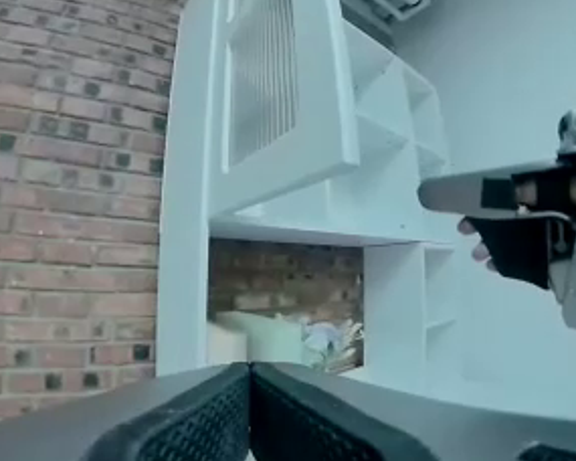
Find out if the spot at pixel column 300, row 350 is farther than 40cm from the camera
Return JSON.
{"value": true}
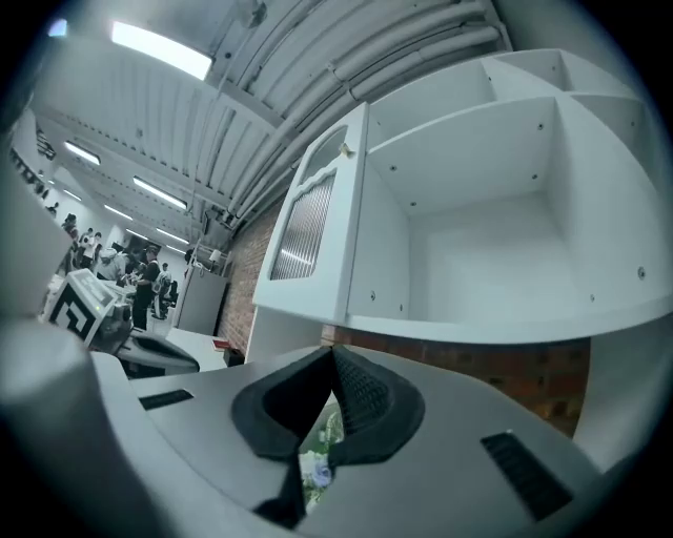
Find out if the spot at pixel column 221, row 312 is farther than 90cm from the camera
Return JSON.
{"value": true}
